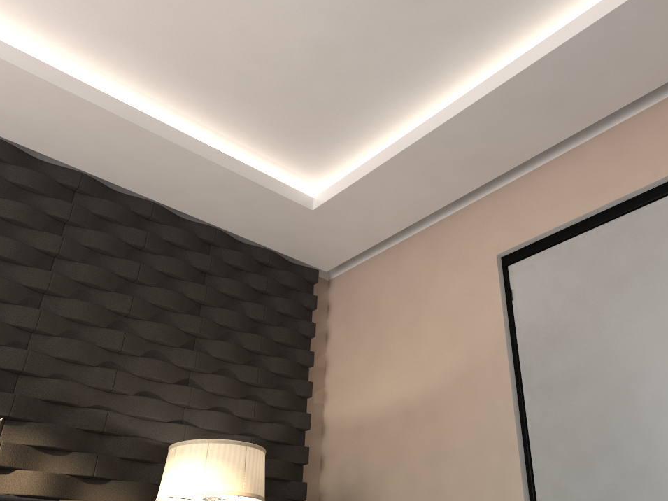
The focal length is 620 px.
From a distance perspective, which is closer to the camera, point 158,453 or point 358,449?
point 158,453

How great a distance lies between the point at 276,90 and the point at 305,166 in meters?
0.62

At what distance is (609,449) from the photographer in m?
2.46

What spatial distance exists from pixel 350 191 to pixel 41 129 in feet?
5.12

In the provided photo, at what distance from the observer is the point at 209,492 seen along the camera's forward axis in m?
2.63

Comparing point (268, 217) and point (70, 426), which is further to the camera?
point (268, 217)

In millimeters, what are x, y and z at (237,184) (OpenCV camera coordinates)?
(-529, -368, 3502)

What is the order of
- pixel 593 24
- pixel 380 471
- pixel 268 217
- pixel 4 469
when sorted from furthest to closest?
pixel 268 217
pixel 380 471
pixel 4 469
pixel 593 24

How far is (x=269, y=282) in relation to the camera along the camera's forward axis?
400cm

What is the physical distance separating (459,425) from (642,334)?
103cm

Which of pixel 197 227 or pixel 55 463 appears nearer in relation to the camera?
pixel 55 463

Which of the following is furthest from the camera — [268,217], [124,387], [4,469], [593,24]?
[268,217]

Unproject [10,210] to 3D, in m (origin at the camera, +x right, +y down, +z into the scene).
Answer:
(-1.53, -0.19, 3.15)

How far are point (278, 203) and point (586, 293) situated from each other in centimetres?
180

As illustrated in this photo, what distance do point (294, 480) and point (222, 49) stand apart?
237 centimetres

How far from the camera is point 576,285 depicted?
286 centimetres

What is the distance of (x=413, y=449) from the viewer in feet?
10.7

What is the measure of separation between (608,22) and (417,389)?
2084 mm

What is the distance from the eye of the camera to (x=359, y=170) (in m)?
3.43

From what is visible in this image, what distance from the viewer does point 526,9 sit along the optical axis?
8.48ft

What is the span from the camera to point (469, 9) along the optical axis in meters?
2.61

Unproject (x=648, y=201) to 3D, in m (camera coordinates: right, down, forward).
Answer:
(1.44, -0.23, 2.68)

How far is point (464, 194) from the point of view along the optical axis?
349cm
